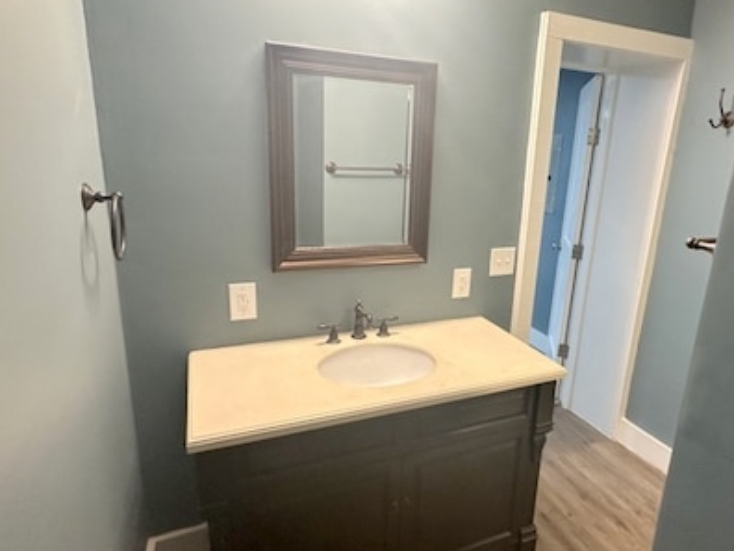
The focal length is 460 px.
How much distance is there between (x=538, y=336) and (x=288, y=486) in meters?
2.76

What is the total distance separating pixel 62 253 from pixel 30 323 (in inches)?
8.7

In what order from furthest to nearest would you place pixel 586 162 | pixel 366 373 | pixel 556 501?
pixel 586 162, pixel 556 501, pixel 366 373

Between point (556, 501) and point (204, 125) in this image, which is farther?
point (556, 501)

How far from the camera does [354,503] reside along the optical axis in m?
1.37

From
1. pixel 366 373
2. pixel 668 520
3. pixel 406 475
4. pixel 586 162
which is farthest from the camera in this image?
pixel 586 162

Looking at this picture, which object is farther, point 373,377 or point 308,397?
point 373,377

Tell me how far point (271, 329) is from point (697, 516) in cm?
132

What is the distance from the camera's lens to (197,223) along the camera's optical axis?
4.91ft

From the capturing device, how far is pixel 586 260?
246cm

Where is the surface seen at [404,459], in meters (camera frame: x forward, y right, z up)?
(1.38, 0.12, -0.55)

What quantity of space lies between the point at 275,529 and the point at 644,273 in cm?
192

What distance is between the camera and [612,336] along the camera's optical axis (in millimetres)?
2325

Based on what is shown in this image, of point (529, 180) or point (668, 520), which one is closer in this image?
point (668, 520)

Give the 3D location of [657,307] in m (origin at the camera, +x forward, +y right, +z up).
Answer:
(2.09, 1.41, -0.15)

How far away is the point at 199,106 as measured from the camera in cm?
141

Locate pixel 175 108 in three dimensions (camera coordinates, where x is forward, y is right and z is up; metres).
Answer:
(1.39, -0.54, 0.48)

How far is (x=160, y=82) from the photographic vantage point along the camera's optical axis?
1.37m

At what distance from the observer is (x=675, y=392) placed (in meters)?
2.02

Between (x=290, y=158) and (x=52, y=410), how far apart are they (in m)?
0.93

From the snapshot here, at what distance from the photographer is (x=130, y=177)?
1.41 m

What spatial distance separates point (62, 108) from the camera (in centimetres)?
101

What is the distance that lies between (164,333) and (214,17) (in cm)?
96
